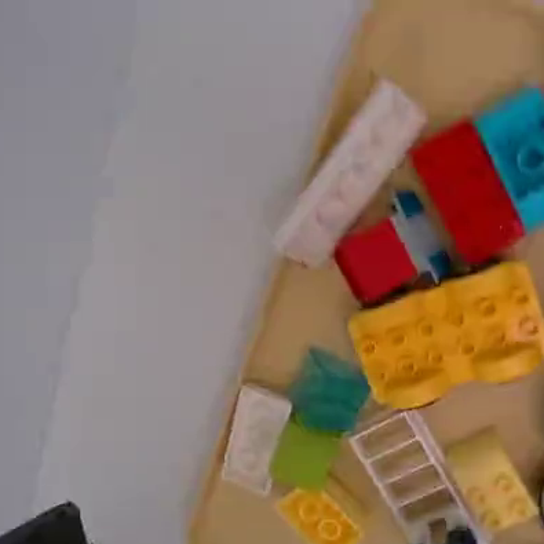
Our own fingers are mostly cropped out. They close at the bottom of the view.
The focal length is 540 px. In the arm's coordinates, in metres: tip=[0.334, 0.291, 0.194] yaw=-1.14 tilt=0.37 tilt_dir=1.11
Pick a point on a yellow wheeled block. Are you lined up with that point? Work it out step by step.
Yellow wheeled block: at (452, 335)
Going straight down, the gripper lands at: (435, 341)
Gap right in the picture ≈ 0.008 m
Gap up in the picture ≈ 0.004 m
Picture right, in the arm's axes = (cos(yaw), sin(yaw)) = (cos(-1.14), sin(-1.14)) = (0.418, -0.909)
Picture up, in the arm's axes = (-sin(yaw), cos(yaw)) = (0.909, 0.418)
Move = gap right × picture right + gap up × picture up = 0.008 × (0.418, -0.909) + 0.004 × (0.909, 0.418) = (0.007, -0.006) m
New position = tip + move = (0.334, 0.291) + (0.007, -0.006) = (0.341, 0.285) m
Distance to move = √(0.007² + (-0.006)²) = 0.009 m
Lined up (within 0.02 m)? 0.009 < 0.02, so yes
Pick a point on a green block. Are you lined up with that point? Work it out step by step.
Green block: at (305, 456)
Going straight down, the gripper lands at: (435, 341)
Gap right in the picture ≈ -0.073 m
Gap up in the picture ≈ -0.071 m
Picture right, in the arm's axes = (cos(yaw), sin(yaw)) = (cos(-1.14), sin(-1.14)) = (0.418, -0.909)
Picture up, in the arm's axes = (-sin(yaw), cos(yaw)) = (0.909, 0.418)
Move = gap right × picture right + gap up × picture up = -0.073 × (0.418, -0.909) + (-0.071) × (0.909, 0.418) = (-0.095, 0.037) m
New position = tip + move = (0.334, 0.291) + (-0.095, 0.037) = (0.239, 0.328) m
Distance to move = √((-0.095)² + 0.037²) = 0.102 m
Lined up (within 0.02 m)? 0.102 ≥ 0.02, so no
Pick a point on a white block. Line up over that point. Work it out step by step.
White block: at (351, 171)
Going straight down, the gripper lands at: (435, 341)
Gap right in the picture ≈ -0.044 m
Gap up in the picture ≈ 0.086 m
Picture right, in the arm's axes = (cos(yaw), sin(yaw)) = (cos(-1.14), sin(-1.14)) = (0.418, -0.909)
Picture up, in the arm's axes = (-sin(yaw), cos(yaw)) = (0.909, 0.418)
Move = gap right × picture right + gap up × picture up = -0.044 × (0.418, -0.909) + 0.086 × (0.909, 0.418) = (0.060, 0.076) m
New position = tip + move = (0.334, 0.291) + (0.060, 0.076) = (0.394, 0.367) m
Distance to move = √(0.060² + 0.076²) = 0.097 m
Lined up already (within 0.02 m)? 0.097 ≥ 0.02, so no
